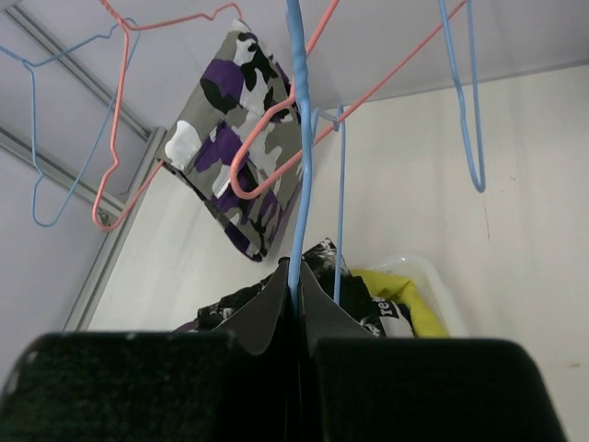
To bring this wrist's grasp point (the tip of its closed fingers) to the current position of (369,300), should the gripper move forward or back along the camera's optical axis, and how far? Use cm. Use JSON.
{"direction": "forward", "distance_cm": 21.5}

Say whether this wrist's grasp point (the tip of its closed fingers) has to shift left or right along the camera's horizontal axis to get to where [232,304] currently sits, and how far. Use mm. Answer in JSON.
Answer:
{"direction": "left", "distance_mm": 89}

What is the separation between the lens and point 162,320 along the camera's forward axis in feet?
2.329

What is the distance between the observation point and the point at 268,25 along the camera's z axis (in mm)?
697

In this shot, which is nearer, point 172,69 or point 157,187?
point 172,69

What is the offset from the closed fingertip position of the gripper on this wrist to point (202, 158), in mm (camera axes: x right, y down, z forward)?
(-123, -101, 316)

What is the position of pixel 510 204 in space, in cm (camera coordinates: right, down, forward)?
(31.8, -2.8, 53.7)

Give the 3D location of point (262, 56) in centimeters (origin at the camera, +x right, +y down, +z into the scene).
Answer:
(-5.5, -25.6, 54.8)

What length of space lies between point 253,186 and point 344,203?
20.1 cm

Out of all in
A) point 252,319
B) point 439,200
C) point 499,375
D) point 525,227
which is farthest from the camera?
point 439,200

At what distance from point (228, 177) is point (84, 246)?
60.8cm

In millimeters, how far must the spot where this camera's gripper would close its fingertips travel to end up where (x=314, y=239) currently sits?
507

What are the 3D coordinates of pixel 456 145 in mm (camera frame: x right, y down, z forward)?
(279, -139, 631)

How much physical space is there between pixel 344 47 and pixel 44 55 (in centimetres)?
69.5

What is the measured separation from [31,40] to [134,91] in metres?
0.228

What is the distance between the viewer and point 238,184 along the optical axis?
1.684 feet

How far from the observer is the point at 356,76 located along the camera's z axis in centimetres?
76.3

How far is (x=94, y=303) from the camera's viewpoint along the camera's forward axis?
0.813 metres

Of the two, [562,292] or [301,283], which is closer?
[301,283]

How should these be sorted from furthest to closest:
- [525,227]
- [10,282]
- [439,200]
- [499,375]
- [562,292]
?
[10,282], [439,200], [525,227], [562,292], [499,375]

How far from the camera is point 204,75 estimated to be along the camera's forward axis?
499mm

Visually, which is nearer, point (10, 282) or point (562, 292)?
point (562, 292)

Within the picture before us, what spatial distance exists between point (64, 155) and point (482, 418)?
3.398ft

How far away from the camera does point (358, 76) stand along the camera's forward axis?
762 millimetres

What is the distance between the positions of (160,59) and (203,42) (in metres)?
0.134

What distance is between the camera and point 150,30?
76.1cm

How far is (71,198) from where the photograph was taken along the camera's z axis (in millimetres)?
857
